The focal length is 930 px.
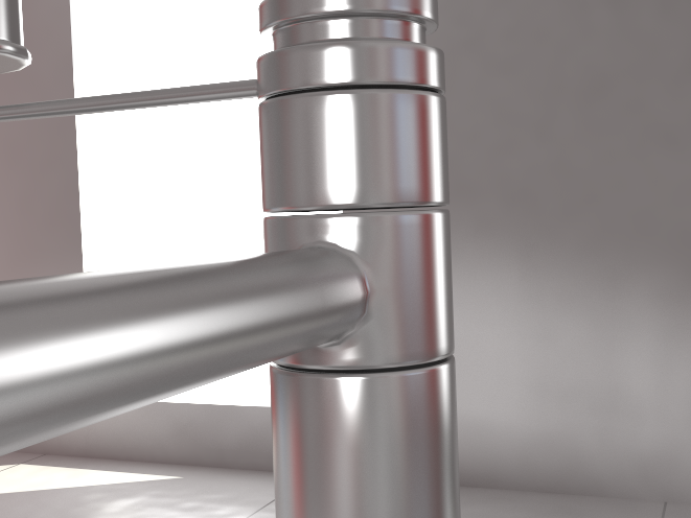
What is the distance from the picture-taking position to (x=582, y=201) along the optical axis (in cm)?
365

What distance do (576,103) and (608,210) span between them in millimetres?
437

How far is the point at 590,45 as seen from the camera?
3603 mm

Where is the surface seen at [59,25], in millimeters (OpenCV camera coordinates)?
(-1411, -1151, 4560)

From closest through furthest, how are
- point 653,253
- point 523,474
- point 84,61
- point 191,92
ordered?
1. point 191,92
2. point 653,253
3. point 523,474
4. point 84,61

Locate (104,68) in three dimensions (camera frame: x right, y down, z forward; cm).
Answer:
(-124, -98, 477)

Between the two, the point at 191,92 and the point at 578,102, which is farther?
the point at 578,102

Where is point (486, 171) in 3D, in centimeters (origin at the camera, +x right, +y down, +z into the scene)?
(58, -36, 379)

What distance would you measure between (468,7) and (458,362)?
1.46m

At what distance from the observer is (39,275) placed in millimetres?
4691

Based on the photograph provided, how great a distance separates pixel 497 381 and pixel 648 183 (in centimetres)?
100

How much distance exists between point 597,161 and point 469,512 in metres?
1.45

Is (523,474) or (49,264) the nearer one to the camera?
(523,474)

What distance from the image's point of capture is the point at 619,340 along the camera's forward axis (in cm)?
362

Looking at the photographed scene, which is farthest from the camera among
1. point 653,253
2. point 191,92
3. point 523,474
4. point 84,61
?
point 84,61

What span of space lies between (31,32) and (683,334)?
3.37 m

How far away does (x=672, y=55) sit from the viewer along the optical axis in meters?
3.49

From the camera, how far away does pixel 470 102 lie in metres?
3.80

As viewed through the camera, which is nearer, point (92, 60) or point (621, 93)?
point (621, 93)

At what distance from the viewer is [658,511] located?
11.4ft

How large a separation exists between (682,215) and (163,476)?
2508mm

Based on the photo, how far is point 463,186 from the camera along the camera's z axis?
383 cm

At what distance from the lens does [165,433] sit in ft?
14.6
